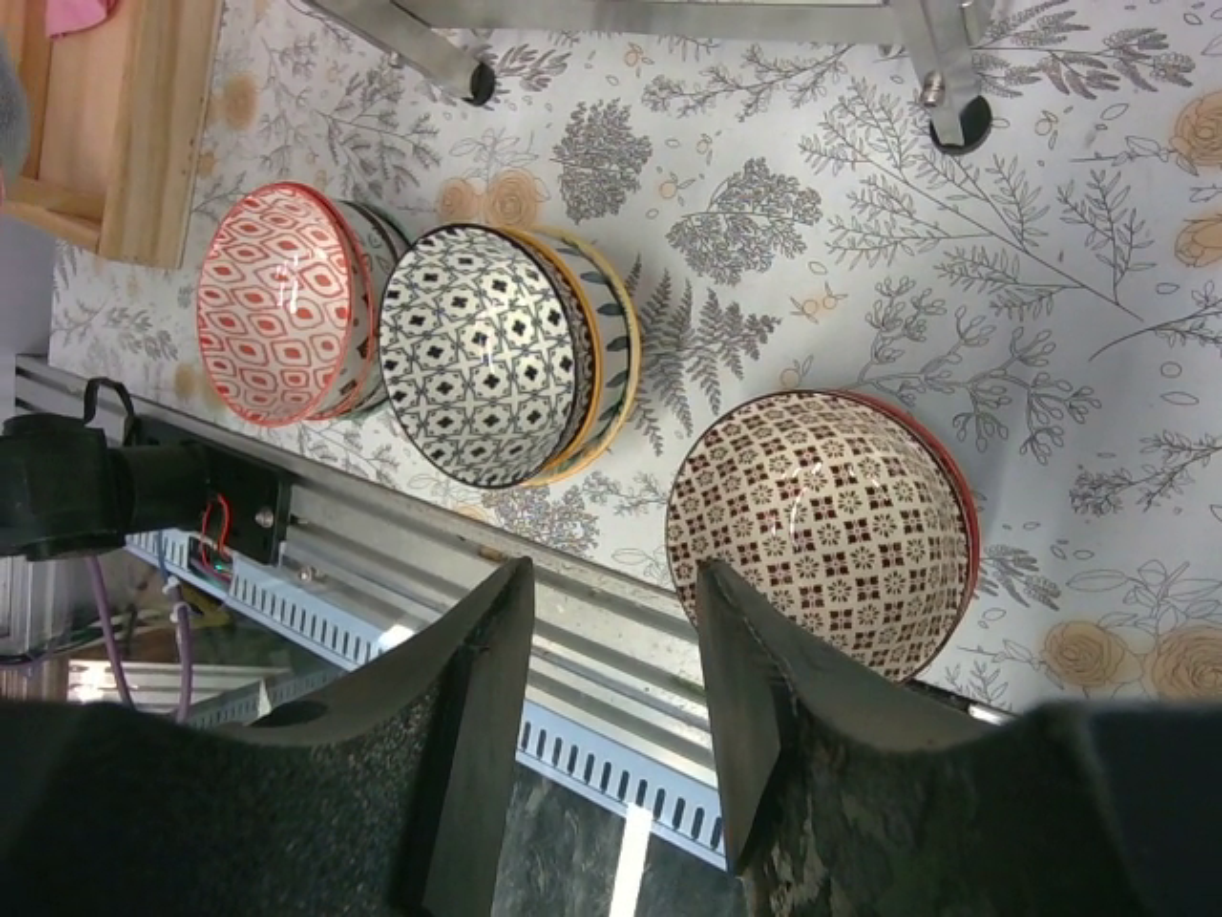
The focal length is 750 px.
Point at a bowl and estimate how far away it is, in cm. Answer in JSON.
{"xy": [812, 491], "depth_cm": 26.1}
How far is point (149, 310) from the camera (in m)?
0.599
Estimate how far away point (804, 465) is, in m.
0.263
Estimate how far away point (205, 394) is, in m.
0.569
